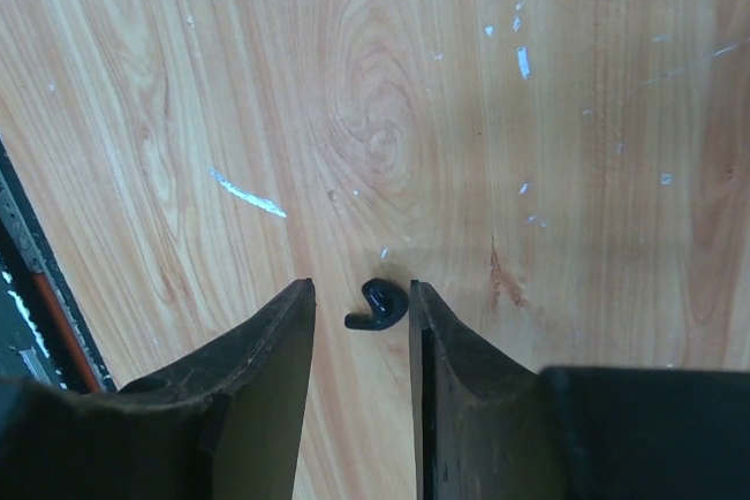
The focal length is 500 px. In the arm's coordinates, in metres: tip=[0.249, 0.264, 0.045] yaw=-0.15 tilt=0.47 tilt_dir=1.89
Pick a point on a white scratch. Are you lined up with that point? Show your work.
White scratch: pixel (259, 202)
Going straight down, the gripper lands at: (381, 241)
Error right in the image ~ -0.047 m
Error up in the image ~ 0.011 m
Image right, in the arm's axes = (cos(yaw), sin(yaw)) = (cos(-0.15), sin(-0.15)) = (0.989, -0.149)
Image up, in the arm's axes = (-sin(yaw), cos(yaw)) = (0.149, 0.989)
Move = error right * image right + error up * image up = -0.047 * (0.989, -0.149) + 0.011 * (0.149, 0.989) = (-0.045, 0.018) m
Target = tip + move = (0.249, 0.264) + (-0.045, 0.018) = (0.204, 0.282) m
Length of the move = sqrt((-0.045)**2 + 0.018**2) = 0.048 m
Lined up (within 0.02 m)? 0.048 >= 0.02, so no
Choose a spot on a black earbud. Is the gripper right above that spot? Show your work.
Black earbud: pixel (385, 294)
Going straight down, the gripper lands at: (381, 241)
Error right in the image ~ 0.002 m
Error up in the image ~ -0.019 m
Image right, in the arm's axes = (cos(yaw), sin(yaw)) = (cos(-0.15), sin(-0.15)) = (0.989, -0.149)
Image up, in the arm's axes = (-sin(yaw), cos(yaw)) = (0.149, 0.989)
Move = error right * image right + error up * image up = 0.002 * (0.989, -0.149) + (-0.019) * (0.149, 0.989) = (-0.001, -0.019) m
Target = tip + move = (0.249, 0.264) + (-0.001, -0.019) = (0.248, 0.245) m
Length of the move = sqrt((-0.001)**2 + (-0.019)**2) = 0.019 m
Lined up (within 0.02 m)? 0.019 < 0.02, so yes
